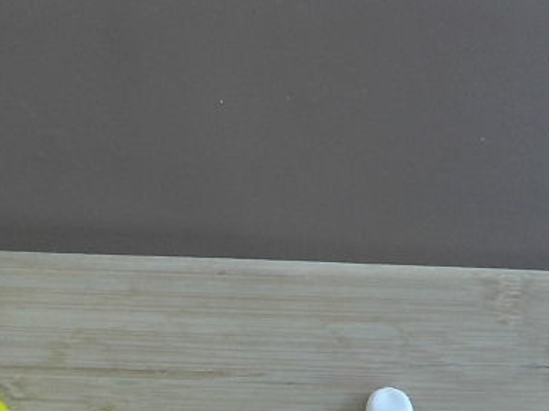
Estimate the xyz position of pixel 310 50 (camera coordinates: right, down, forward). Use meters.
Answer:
(0.014, -0.061, 0.267)

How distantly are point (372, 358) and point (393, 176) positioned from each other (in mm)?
70

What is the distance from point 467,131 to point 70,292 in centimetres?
15.9

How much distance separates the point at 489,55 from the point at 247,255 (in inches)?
4.90

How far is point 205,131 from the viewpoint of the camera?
266 mm

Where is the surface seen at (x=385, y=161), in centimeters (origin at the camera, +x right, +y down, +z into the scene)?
(4.3, -1.7, 26.5)

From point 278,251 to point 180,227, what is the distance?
0.124ft

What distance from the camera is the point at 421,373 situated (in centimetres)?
24.7

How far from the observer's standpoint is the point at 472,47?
266 mm

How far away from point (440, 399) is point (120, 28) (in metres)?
0.183

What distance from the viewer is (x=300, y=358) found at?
248 millimetres

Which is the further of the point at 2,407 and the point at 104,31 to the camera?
the point at 104,31

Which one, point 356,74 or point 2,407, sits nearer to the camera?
point 2,407

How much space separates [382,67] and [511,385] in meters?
0.130

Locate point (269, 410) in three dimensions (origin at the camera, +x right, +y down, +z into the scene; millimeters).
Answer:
(-2, 72, 247)

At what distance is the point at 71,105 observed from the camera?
266 mm

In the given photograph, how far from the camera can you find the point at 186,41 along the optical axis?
0.267m

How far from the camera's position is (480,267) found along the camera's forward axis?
26.4 centimetres

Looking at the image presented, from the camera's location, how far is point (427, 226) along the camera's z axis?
26.4 centimetres

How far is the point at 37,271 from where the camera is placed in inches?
9.77

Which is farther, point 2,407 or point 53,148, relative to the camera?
point 53,148
